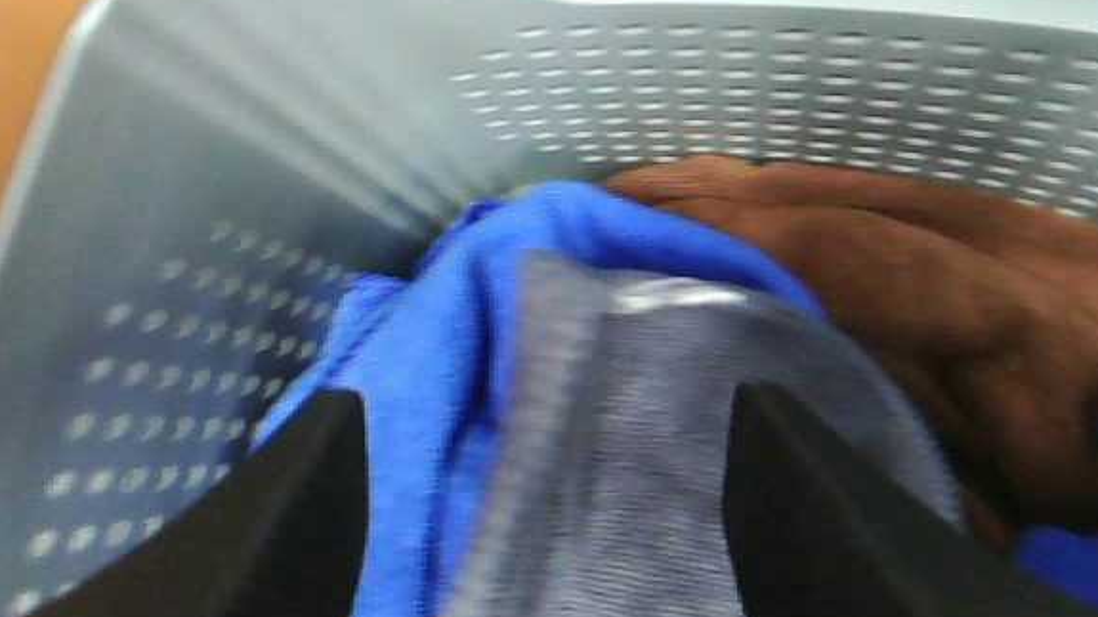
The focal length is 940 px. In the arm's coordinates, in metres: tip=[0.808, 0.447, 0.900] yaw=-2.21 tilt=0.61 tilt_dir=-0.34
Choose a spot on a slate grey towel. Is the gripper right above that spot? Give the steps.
Slate grey towel: at (644, 497)
Where the gripper would land: (606, 441)
Error right in the image ≈ 0.008 m
Error up in the image ≈ -0.010 m
Image right, in the arm's axes = (cos(yaw), sin(yaw)) = (cos(-2.21), sin(-2.21)) = (-0.597, -0.803)
Image up, in the arm's axes = (-sin(yaw), cos(yaw)) = (0.803, -0.597)
Move = error right × image right + error up × image up = 0.008 × (-0.597, -0.803) + (-0.010) × (0.803, -0.597) = (-0.013, 0.000) m
Goal = tip + move = (0.808, 0.447) + (-0.013, 0.000) = (0.795, 0.447) m
Length of the move = √((-0.013)² + 0.000²) = 0.013 m
Lined up (within 0.02 m)? 0.013 < 0.02, so yes
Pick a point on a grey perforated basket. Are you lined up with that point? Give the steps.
Grey perforated basket: at (319, 77)
Where the gripper would land: (606, 441)
Error right in the image ≈ -0.052 m
Error up in the image ≈ 0.068 m
Image right, in the arm's axes = (cos(yaw), sin(yaw)) = (cos(-2.21), sin(-2.21)) = (-0.597, -0.803)
Image up, in the arm's axes = (-sin(yaw), cos(yaw)) = (0.803, -0.597)
Move = error right × image right + error up × image up = -0.052 × (-0.597, -0.803) + 0.068 × (0.803, -0.597) = (0.086, 0.001) m
Goal = tip + move = (0.808, 0.447) + (0.086, 0.001) = (0.894, 0.448) m
Length of the move = √(0.086² + 0.001²) = 0.086 m
Lined up (within 0.02 m)? 0.086 ≥ 0.02, so no
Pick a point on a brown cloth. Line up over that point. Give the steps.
Brown cloth: at (929, 285)
Where the gripper would land: (606, 441)
Error right in the image ≈ 0.071 m
Error up in the image ≈ 0.035 m
Image right, in the arm's axes = (cos(yaw), sin(yaw)) = (cos(-2.21), sin(-2.21)) = (-0.597, -0.803)
Image up, in the arm's axes = (-sin(yaw), cos(yaw)) = (0.803, -0.597)
Move = error right × image right + error up × image up = 0.071 × (-0.597, -0.803) + 0.035 × (0.803, -0.597) = (-0.014, -0.078) m
Goal = tip + move = (0.808, 0.447) + (-0.014, -0.078) = (0.794, 0.369) m
Length of the move = √((-0.014)² + (-0.078)²) = 0.079 m
Lined up before moving (within 0.02 m)? 0.079 ≥ 0.02, so no
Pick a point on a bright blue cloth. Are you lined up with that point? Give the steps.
Bright blue cloth: at (491, 270)
Where the gripper would land: (606, 441)
Error right in the image ≈ -0.024 m
Error up in the image ≈ 0.036 m
Image right, in the arm's axes = (cos(yaw), sin(yaw)) = (cos(-2.21), sin(-2.21)) = (-0.597, -0.803)
Image up, in the arm's axes = (-sin(yaw), cos(yaw)) = (0.803, -0.597)
Move = error right × image right + error up × image up = -0.024 × (-0.597, -0.803) + 0.036 × (0.803, -0.597) = (0.043, -0.002) m
Goal = tip + move = (0.808, 0.447) + (0.043, -0.002) = (0.851, 0.445) m
Length of the move = √(0.043² + (-0.002)²) = 0.043 m
Lined up (within 0.02 m)? 0.043 ≥ 0.02, so no
